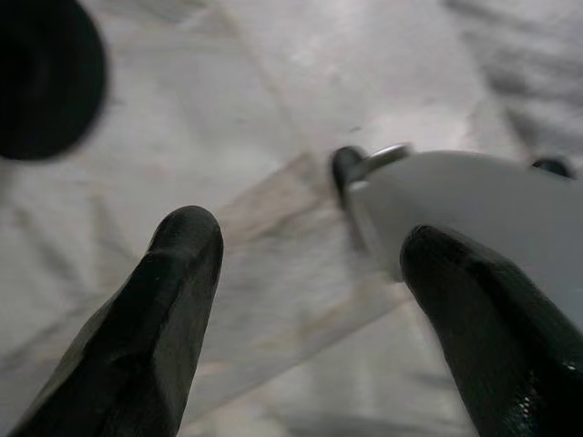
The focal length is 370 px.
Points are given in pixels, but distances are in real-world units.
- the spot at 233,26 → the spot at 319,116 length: 0.200 m.
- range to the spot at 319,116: 0.607 m.
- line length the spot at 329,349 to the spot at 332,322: 0.055 m.
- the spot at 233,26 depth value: 0.591 m.
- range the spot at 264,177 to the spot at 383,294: 0.289 m.
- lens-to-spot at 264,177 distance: 0.625 m.
